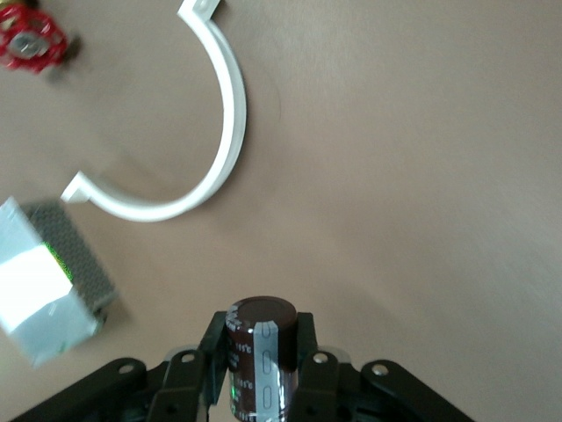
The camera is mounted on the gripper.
[INFO] farther of the grey block @ column 43, row 282 and the surface at column 330, row 117: the grey block @ column 43, row 282
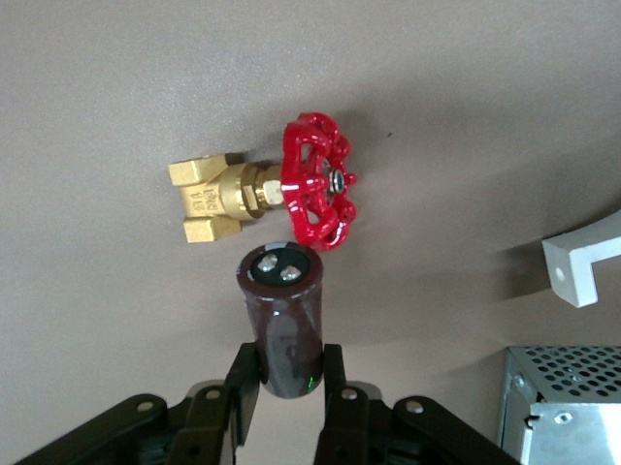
[INFO] farther of the surface at column 382, row 174 and the dark brown capacitor @ column 283, row 320: the surface at column 382, row 174
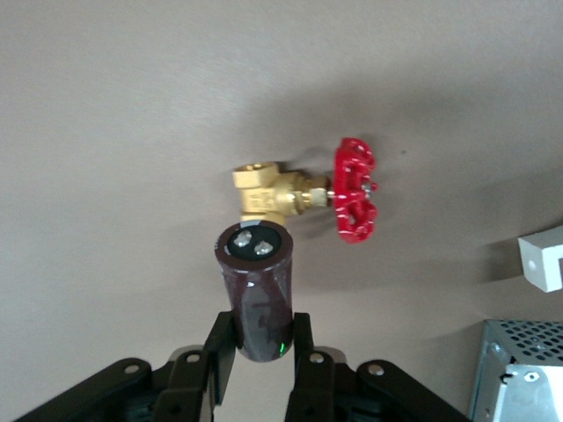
[INFO] farther of the electrolytic capacitor @ column 257, row 290 and the red-handled brass valve @ column 303, row 194: the red-handled brass valve
